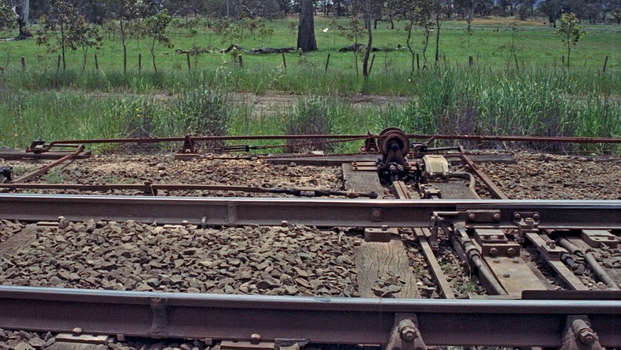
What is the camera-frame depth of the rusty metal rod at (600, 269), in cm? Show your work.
Edges: (584, 253), (614, 289)
Physical size across the line of sight ≈ 32.2 cm
Size in pixels = √((614 − 584)² + (289 − 253)²) = 47 px
Focal length ≈ 570 px
Depth = focal length × physical size ÷ size in pixels = 570 × 32.2 ÷ 47 = 390.5 cm
